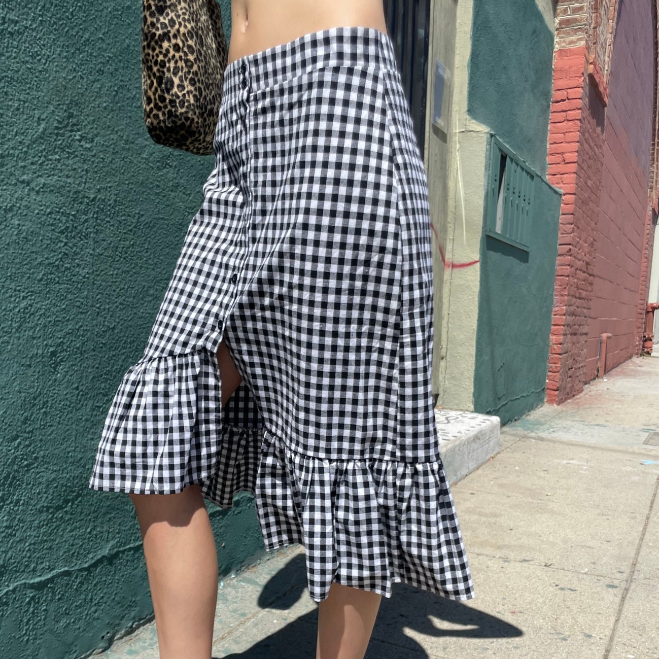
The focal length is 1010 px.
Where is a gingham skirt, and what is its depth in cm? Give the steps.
Position in the image: (305, 328)
Opposite edges: (305, 35), (313, 598)
Size in the image = √((313 - 305)² + (598 - 35)²) = 563 px
Actual size ≈ 69.4 cm
Depth = focal length × actual size / size in the image = 1010 × 69.4 / 563 = 124.5 cm
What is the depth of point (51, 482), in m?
1.642
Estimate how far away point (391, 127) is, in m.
1.222
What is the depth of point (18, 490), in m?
1.585
